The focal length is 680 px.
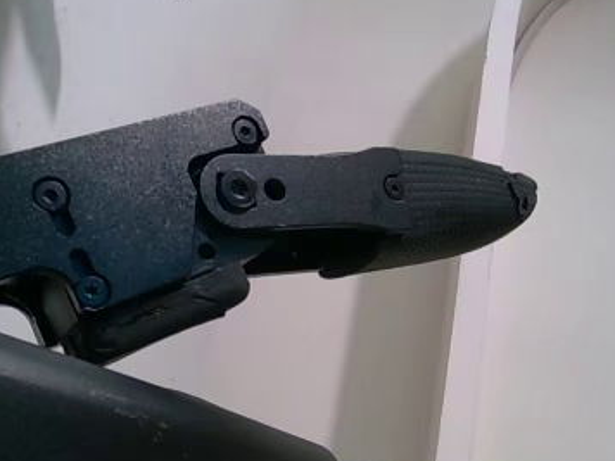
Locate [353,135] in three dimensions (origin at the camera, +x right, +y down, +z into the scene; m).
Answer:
(0.074, -0.154, 1.132)

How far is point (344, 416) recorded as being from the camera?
3.081 ft

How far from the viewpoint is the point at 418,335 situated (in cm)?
98.2

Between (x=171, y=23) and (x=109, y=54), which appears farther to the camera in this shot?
(x=171, y=23)

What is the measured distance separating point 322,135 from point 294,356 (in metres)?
0.373

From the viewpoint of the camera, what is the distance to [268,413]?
3.106 feet

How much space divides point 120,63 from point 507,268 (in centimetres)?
68.7

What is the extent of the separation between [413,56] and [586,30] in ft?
0.908

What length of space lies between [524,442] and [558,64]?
1.979ft

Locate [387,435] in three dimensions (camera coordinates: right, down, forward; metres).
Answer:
(0.110, 0.284, 0.923)

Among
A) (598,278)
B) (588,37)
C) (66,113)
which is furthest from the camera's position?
(588,37)

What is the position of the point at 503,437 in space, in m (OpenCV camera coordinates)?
(0.251, 0.266, 0.859)

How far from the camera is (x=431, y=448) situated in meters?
0.829

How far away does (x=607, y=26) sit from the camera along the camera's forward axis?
1.126 meters

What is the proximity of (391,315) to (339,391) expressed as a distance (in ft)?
0.451

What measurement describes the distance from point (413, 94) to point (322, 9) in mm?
229

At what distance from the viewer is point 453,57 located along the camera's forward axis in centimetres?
116.3

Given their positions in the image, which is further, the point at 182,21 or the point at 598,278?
the point at 598,278

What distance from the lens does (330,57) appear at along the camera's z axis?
3.876 feet

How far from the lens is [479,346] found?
74.4cm

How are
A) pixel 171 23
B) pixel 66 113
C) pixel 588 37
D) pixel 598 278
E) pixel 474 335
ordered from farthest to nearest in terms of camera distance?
1. pixel 588 37
2. pixel 598 278
3. pixel 474 335
4. pixel 171 23
5. pixel 66 113

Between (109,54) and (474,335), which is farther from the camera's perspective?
(474,335)

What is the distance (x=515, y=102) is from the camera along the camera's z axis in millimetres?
1088
